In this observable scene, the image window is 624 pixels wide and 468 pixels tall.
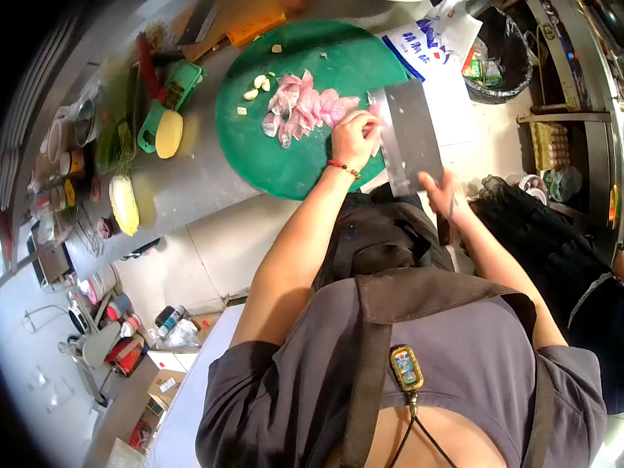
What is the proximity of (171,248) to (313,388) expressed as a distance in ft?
6.130

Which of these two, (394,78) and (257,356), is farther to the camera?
(394,78)

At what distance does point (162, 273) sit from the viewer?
5.706 ft

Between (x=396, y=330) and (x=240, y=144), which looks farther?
(x=240, y=144)

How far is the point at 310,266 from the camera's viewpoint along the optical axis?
347 millimetres

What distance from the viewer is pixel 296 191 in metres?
0.502

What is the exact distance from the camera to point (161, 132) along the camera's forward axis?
472mm

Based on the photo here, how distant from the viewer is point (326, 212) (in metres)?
0.371

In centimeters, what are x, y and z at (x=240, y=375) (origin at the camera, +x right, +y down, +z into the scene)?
(-7.0, 12.6, 18.6)

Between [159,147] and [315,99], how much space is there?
1.324 ft

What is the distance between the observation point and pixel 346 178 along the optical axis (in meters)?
0.390

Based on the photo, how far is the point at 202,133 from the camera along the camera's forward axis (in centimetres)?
53.5

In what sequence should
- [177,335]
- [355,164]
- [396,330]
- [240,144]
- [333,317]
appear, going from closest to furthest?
[396,330] < [333,317] < [355,164] < [240,144] < [177,335]

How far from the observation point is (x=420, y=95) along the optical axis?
36.3 cm

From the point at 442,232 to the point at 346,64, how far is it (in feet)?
1.326

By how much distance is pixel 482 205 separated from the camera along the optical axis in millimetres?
1019

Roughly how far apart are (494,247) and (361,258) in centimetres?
23.5

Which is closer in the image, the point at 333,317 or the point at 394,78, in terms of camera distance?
the point at 333,317

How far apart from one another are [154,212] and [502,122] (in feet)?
6.381

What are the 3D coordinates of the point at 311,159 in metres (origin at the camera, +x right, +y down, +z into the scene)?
(-0.004, -0.152, 0.473)

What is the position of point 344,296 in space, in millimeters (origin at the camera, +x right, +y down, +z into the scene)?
(28, 56, 210)

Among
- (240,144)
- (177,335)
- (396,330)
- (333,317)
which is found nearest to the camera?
(396,330)

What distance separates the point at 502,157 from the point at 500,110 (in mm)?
345
